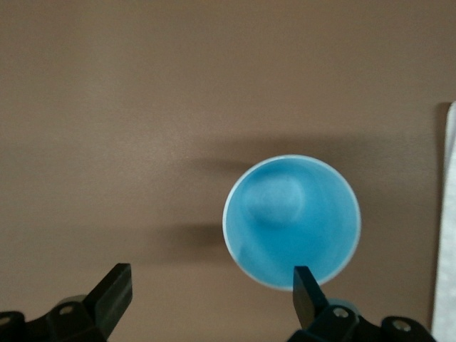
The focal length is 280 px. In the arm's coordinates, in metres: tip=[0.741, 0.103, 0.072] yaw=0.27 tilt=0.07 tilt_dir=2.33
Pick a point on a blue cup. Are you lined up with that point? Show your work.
Blue cup: pixel (291, 220)
Where the gripper would land: (221, 243)
Error right in the image ≈ 0.060 m
Error up in the image ≈ 0.020 m
Image right, in the arm's axes = (cos(yaw), sin(yaw)) = (cos(0.27), sin(0.27)) = (0.964, 0.267)
Image up, in the arm's axes = (-sin(yaw), cos(yaw)) = (-0.267, 0.964)
Move = error right × image right + error up × image up = 0.060 × (0.964, 0.267) + 0.020 × (-0.267, 0.964) = (0.052, 0.035) m
New position = tip + move = (0.741, 0.103) + (0.052, 0.035) = (0.793, 0.138) m
Distance to move = √(0.052² + 0.035²) = 0.063 m
Lined up (within 0.02 m)? 0.063 ≥ 0.02, so no
